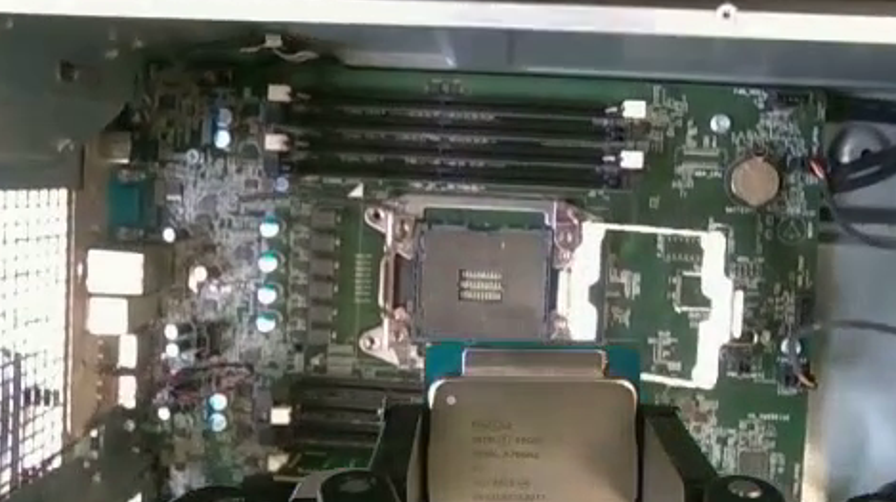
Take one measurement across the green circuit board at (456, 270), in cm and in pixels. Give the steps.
Real size ≈ 27.5 cm
Edge pixels: (177, 252), (808, 294)
Size in the image = √((808 − 177)² + (294 − 252)²) = 632 px
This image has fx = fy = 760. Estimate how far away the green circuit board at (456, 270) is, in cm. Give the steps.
Depth = focal length × real size / size in the image = 760 × 27.5 / 632 = 33.1 cm
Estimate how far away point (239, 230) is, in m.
0.332
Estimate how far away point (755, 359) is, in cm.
32.5
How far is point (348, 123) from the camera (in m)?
0.326
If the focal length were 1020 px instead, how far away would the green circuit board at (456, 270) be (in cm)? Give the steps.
Depth = focal length × real size / size in the image = 1020 × 27.5 / 632 = 44.4 cm
